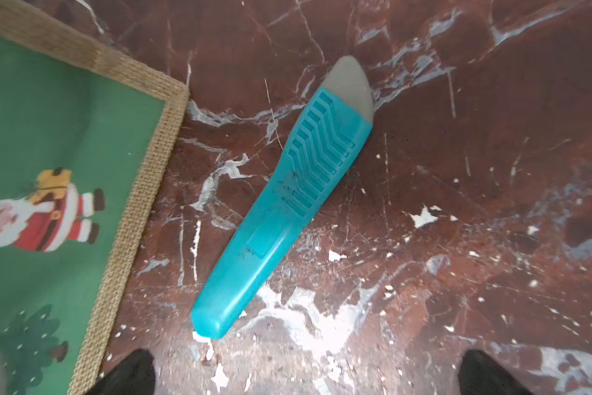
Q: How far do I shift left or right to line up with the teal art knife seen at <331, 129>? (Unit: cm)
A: 1.2 cm to the right
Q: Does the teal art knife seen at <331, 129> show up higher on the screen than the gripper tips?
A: yes
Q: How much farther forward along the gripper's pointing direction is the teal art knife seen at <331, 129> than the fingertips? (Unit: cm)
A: 8.6 cm
